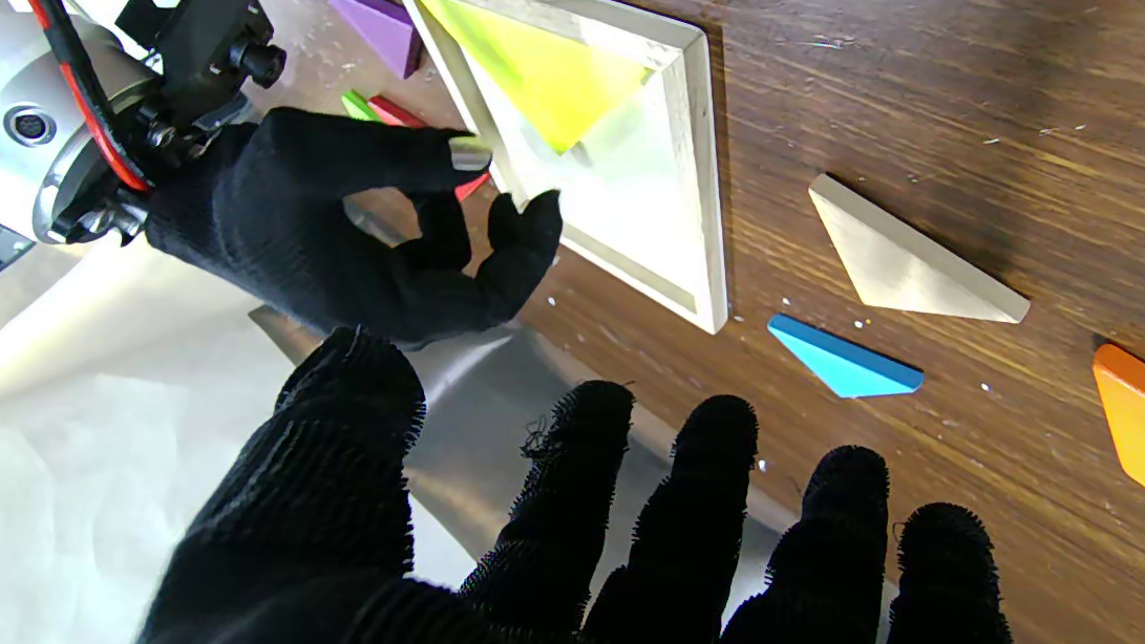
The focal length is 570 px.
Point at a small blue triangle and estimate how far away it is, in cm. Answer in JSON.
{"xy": [843, 361], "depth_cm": 24.1}
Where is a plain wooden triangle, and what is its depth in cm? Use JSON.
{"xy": [909, 269], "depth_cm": 17.5}
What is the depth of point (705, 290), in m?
0.272
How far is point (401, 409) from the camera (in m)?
0.089
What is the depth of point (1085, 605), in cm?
26.6
